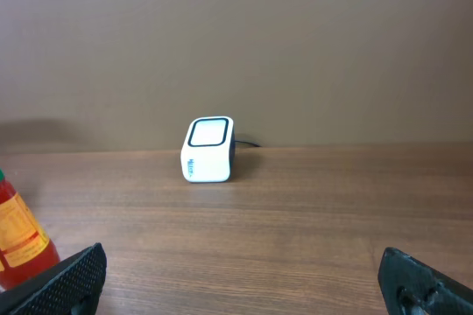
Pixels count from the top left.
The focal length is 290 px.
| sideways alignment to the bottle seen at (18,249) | left: 24.2 centimetres |
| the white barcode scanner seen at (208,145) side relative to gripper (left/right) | left |
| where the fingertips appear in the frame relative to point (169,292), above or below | above |
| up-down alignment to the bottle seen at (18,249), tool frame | down: 14.6 centimetres |
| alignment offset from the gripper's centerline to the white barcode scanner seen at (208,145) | left: 6.4 centimetres / down: 12.5 centimetres |
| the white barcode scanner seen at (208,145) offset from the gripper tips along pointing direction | 40.5 centimetres |
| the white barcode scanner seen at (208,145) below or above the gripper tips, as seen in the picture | above |
